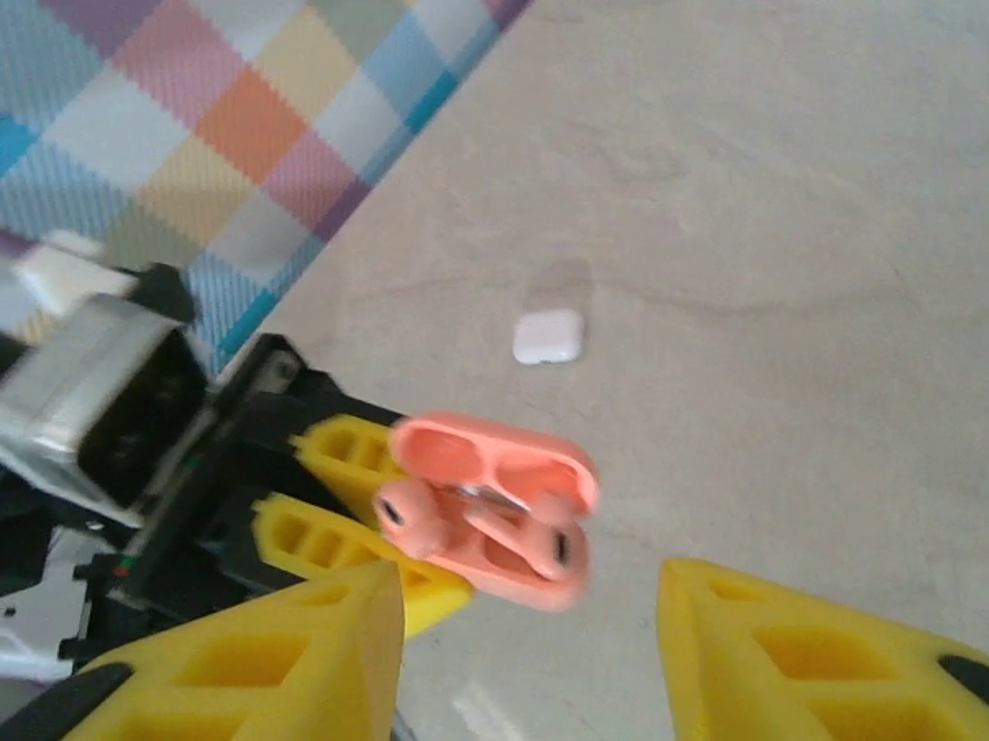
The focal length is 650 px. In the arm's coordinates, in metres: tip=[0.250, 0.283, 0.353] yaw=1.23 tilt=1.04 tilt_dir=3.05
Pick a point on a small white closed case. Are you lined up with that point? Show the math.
Small white closed case: at (548, 338)
Going straight down, the gripper lands at: (761, 689)
Error right in the picture ≈ -0.112 m
Error up in the picture ≈ 0.249 m
Picture right, in the arm's axes = (cos(yaw), sin(yaw)) = (cos(1.23), sin(1.23)) = (0.334, 0.942)
Picture up, in the arm's axes = (-sin(yaw), cos(yaw)) = (-0.942, 0.334)
Move = error right × picture right + error up × picture up = -0.112 × (0.334, 0.942) + 0.249 × (-0.942, 0.334) = (-0.272, -0.022) m
Goal = tip + move = (0.250, 0.283) + (-0.272, -0.022) = (-0.022, 0.261) m
Distance to move = √((-0.272)² + (-0.022)²) = 0.273 m
Lined up (within 0.02 m)? 0.273 ≥ 0.02, so no
